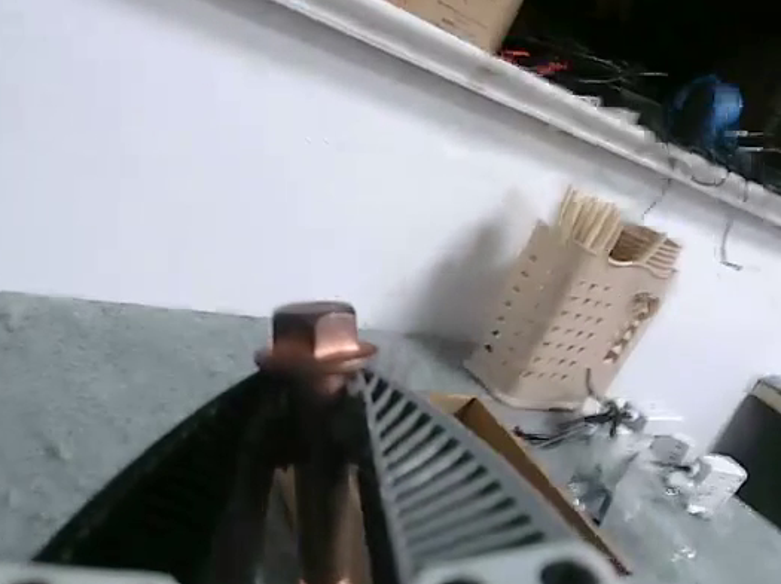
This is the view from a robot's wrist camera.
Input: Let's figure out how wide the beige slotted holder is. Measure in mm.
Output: 127 millimetres
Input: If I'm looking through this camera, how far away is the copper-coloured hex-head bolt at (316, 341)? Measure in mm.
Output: 120 millimetres
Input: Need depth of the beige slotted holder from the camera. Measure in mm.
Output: 551 millimetres
